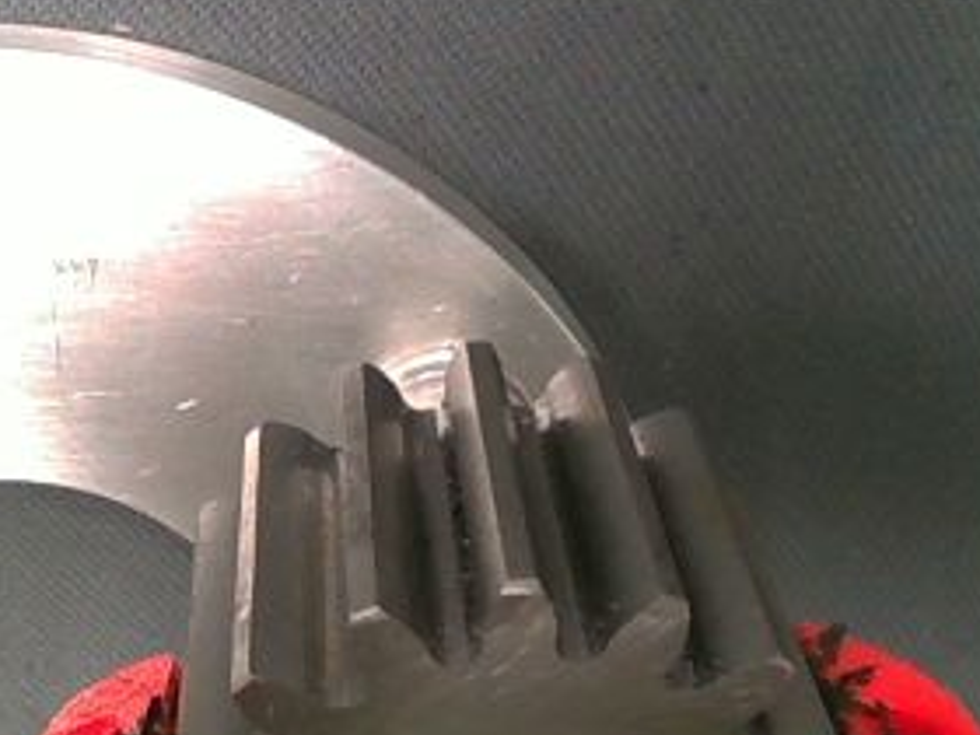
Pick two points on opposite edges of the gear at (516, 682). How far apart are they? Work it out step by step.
Real size ≈ 3.9 cm
Endpoints: (189, 652), (823, 711)
Size in pixels = √((823 - 189)² + (711 - 652)²) = 637 px
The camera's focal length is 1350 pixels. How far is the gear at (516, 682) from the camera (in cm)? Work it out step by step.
Depth = focal length · real size / size in pixels = 1350 · 3.9 / 637 = 8.3 cm
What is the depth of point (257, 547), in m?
0.08
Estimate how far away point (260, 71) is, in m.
0.12
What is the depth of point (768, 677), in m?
0.08
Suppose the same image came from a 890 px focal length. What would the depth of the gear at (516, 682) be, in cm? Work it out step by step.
Depth = focal length · real size / size in pixels = 890 · 3.9 / 637 = 5.4 cm
